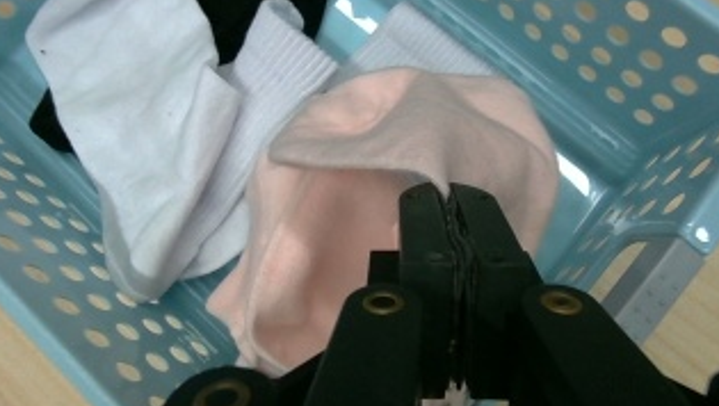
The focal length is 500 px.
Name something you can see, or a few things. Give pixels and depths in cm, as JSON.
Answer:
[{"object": "soft pale pink cloth sock", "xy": [373, 204], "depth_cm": 17.6}]

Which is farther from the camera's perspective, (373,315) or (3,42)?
(3,42)

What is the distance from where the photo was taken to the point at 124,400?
0.479ft

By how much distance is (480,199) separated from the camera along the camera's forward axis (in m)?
0.103

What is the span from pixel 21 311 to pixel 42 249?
40mm

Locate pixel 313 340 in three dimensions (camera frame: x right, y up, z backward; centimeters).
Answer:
(-1.5, -4.7, -17.3)

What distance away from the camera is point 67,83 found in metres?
0.242

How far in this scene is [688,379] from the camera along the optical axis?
0.201 meters

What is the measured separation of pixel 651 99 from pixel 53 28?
0.273m

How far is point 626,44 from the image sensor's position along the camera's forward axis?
0.175m

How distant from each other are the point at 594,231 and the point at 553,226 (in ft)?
0.071

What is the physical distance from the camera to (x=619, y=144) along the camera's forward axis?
0.710ft

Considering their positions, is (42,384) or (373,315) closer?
(373,315)

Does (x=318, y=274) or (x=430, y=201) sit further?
(x=318, y=274)

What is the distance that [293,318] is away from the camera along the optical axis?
16.7cm

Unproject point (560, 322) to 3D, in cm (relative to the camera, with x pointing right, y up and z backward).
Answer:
(2.7, -1.6, -6.5)

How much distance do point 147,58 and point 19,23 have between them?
2.78 inches

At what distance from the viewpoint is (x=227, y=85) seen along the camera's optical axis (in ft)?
0.645
